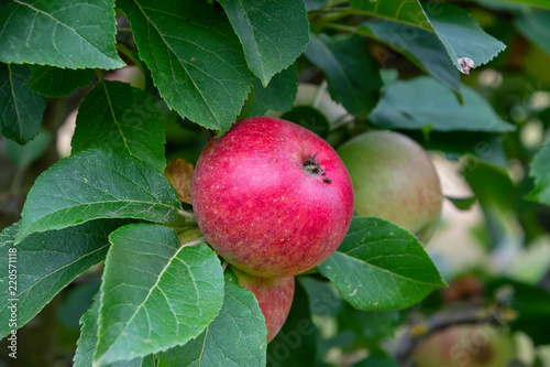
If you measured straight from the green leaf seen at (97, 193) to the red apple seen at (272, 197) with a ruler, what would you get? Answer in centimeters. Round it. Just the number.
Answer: 7
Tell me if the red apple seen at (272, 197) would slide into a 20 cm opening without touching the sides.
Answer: Yes.
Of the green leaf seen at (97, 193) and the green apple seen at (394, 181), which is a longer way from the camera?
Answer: green apple
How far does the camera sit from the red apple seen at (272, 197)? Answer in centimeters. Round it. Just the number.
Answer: 36
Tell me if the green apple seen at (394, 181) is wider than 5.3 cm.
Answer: Yes.
